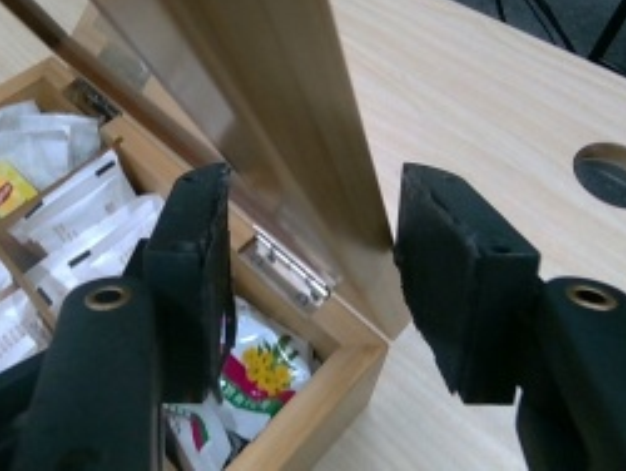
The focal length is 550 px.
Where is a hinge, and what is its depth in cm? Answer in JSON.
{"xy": [276, 264], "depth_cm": 21.2}
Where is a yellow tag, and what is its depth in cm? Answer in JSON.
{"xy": [3, 189], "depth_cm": 25.5}
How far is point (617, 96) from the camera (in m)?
0.359
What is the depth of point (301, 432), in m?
0.173
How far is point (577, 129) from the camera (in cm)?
34.3
